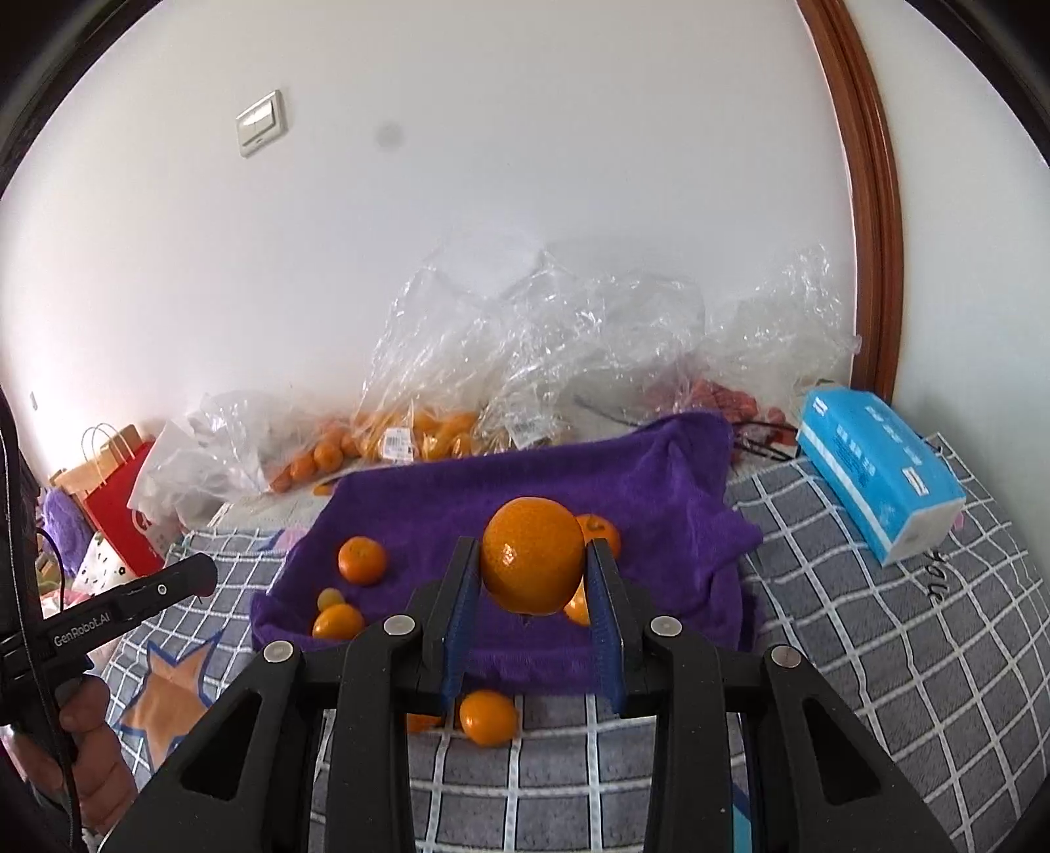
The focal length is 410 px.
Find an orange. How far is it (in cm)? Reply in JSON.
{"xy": [533, 540], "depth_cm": 10.5}
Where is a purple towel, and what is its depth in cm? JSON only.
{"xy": [657, 481], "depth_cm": 32.3}
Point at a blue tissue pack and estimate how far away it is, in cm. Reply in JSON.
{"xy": [858, 448], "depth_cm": 22.6}
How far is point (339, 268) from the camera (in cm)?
45.2
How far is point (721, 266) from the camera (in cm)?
41.6
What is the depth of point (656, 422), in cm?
36.4
